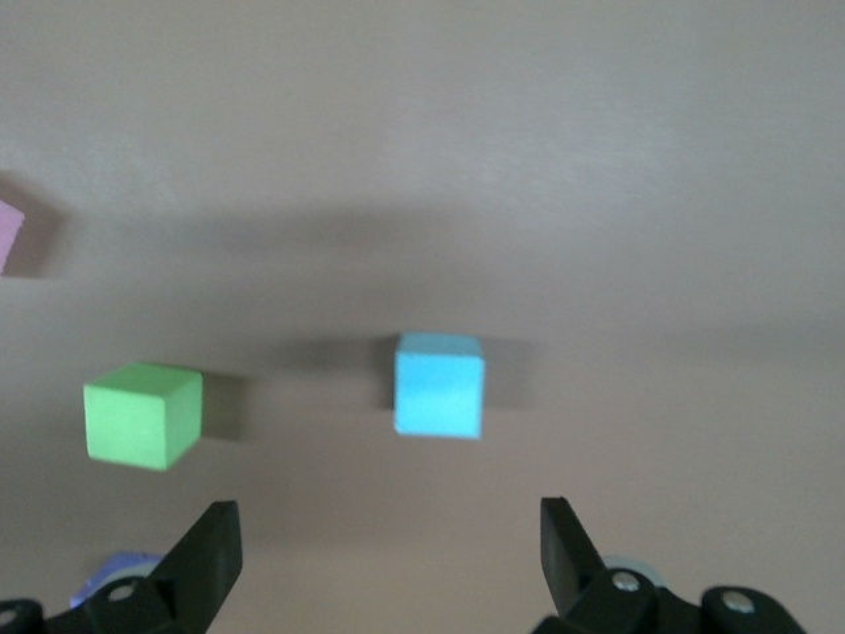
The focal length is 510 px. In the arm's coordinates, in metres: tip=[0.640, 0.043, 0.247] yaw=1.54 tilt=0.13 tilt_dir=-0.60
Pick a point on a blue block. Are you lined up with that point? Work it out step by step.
Blue block: at (439, 366)
Where the gripper would land: (430, 323)
Gap right in the picture ~ 0.008 m
Gap up in the picture ~ -0.015 m
Picture right, in the arm's axes = (cos(yaw), sin(yaw)) = (cos(1.54), sin(1.54)) = (0.031, 1.000)
Picture up, in the arm's axes = (-sin(yaw), cos(yaw)) = (-1.000, 0.031)
Move = gap right * picture right + gap up * picture up = 0.008 * (0.031, 1.000) + (-0.015) * (-1.000, 0.031) = (0.015, 0.008) m
Target = tip + move = (0.640, 0.043) + (0.015, 0.008) = (0.655, 0.051) m
Distance to move = sqrt(0.015**2 + 0.008**2) = 0.017 m
Lined up (within 0.02 m)? 0.017 < 0.02, so yes
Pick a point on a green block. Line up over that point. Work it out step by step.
Green block: at (141, 408)
Where the gripper would land: (430, 323)
Gap right in the picture ~ -0.209 m
Gap up in the picture ~ -0.049 m
Picture right, in the arm's axes = (cos(yaw), sin(yaw)) = (cos(1.54), sin(1.54)) = (0.031, 1.000)
Picture up, in the arm's axes = (-sin(yaw), cos(yaw)) = (-1.000, 0.031)
Move = gap right * picture right + gap up * picture up = -0.209 * (0.031, 1.000) + (-0.049) * (-1.000, 0.031) = (0.043, -0.211) m
Target = tip + move = (0.640, 0.043) + (0.043, -0.211) = (0.683, -0.168) m
Distance to move = sqrt(0.043**2 + (-0.211)**2) = 0.215 m
Already lined up (within 0.02 m)? 0.215 >= 0.02, so no
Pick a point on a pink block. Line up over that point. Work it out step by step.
Pink block: at (9, 217)
Where the gripper would land: (430, 323)
Gap right in the picture ~ -0.327 m
Gap up in the picture ~ 0.087 m
Picture right, in the arm's axes = (cos(yaw), sin(yaw)) = (cos(1.54), sin(1.54)) = (0.031, 1.000)
Picture up, in the arm's axes = (-sin(yaw), cos(yaw)) = (-1.000, 0.031)
Move = gap right * picture right + gap up * picture up = -0.327 * (0.031, 1.000) + 0.087 * (-1.000, 0.031) = (-0.097, -0.324) m
Target = tip + move = (0.640, 0.043) + (-0.097, -0.324) = (0.543, -0.281) m
Distance to move = sqrt((-0.097)**2 + (-0.324)**2) = 0.338 m
Already lined up (within 0.02 m)? 0.338 >= 0.02, so no
